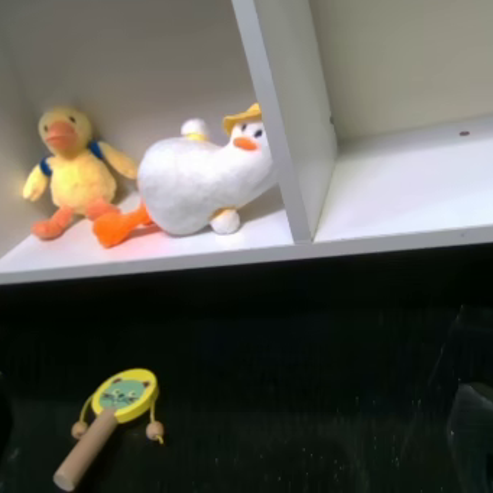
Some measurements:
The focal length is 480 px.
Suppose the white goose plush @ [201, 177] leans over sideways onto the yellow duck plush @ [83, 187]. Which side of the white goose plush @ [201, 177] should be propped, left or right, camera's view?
Left.
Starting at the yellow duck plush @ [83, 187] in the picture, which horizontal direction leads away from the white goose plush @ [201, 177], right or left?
Left.
